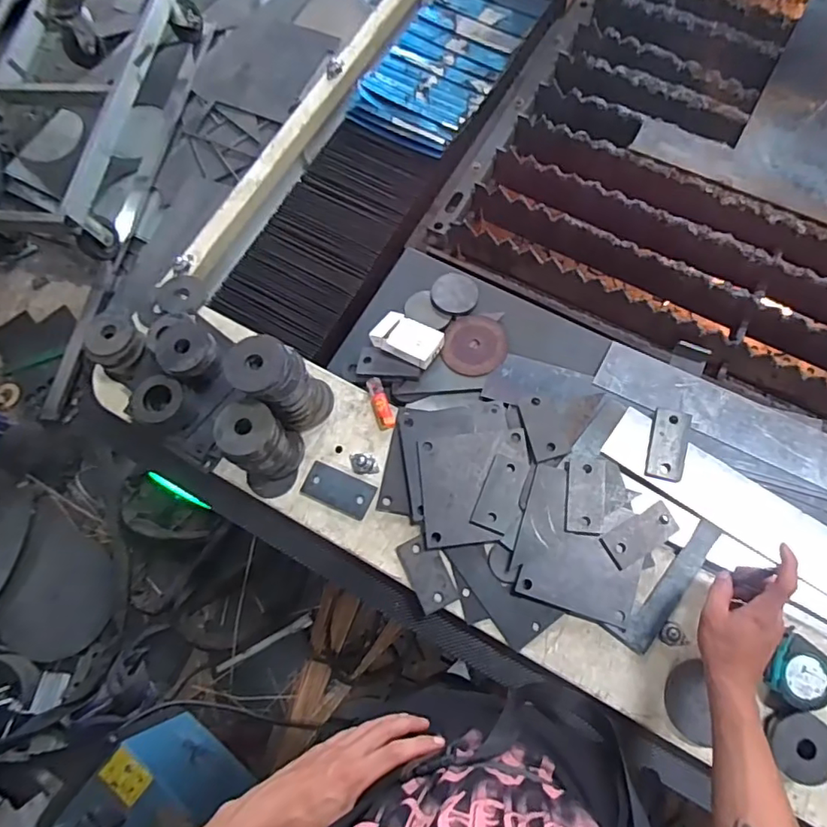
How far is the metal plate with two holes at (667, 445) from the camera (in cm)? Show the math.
Opposite edges: (674, 411), (662, 480)
True span ≈ 9.8 cm
Span in pixels = √((674 - 662)² + (480 - 411)²) = 70 px
Focal length ≈ 540 px
Depth = focal length · true span / span in pixels = 540 · 9.8 / 70 = 75.6 cm
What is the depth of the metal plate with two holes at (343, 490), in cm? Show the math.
Opposite edges: (307, 475), (370, 505)
True span ≈ 9.8 cm
Span in pixels = √((370 - 307)² + (505 - 475)²) = 70 px
Depth = focal length · true span / span in pixels = 540 · 9.8 / 70 = 75.6 cm
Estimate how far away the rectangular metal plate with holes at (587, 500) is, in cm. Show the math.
Opposite edges: (587, 456), (584, 534)
True span ≈ 10.5 cm
Span in pixels = √((587 - 584)² + (534 - 456)²) = 78 px
Depth = focal length · true span / span in pixels = 540 · 10.5 / 78 = 72.7 cm
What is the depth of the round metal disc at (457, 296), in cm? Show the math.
Opposite edges: (429, 294), (479, 294)
True span ≈ 7.8 cm
Span in pixels = 479 - 429 = 50 px
Depth = focal length · true span / span in pixels = 540 · 7.8 / 50 = 84.2 cm
